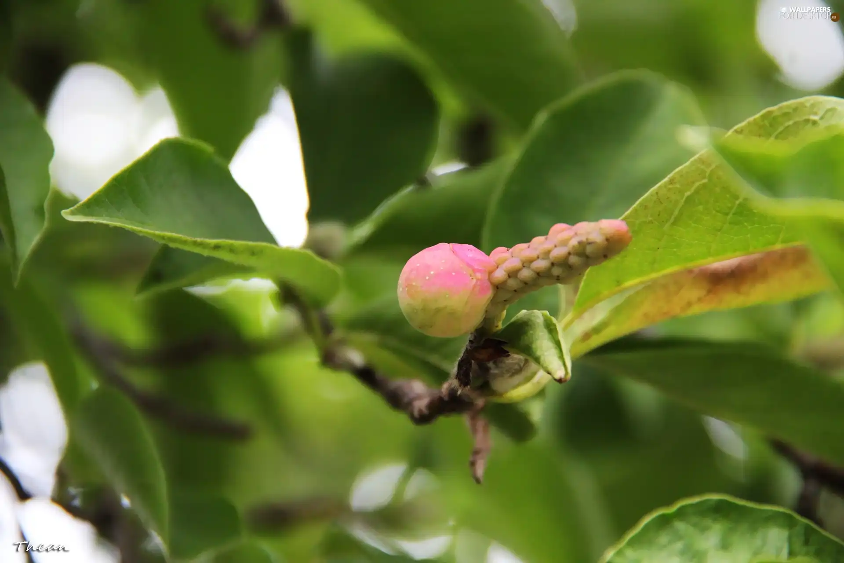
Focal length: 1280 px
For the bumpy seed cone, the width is 0.9 cm.
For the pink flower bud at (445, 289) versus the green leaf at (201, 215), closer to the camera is the pink flower bud.
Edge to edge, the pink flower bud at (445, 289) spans 1.9 cm.
